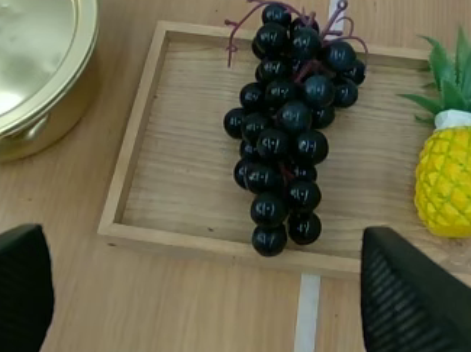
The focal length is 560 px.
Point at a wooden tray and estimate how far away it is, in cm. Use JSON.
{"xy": [176, 203], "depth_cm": 36.5}
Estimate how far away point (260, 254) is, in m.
0.327
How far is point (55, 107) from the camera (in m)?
0.349
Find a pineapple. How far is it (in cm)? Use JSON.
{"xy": [465, 196], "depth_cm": 30.6}
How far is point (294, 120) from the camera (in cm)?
33.5
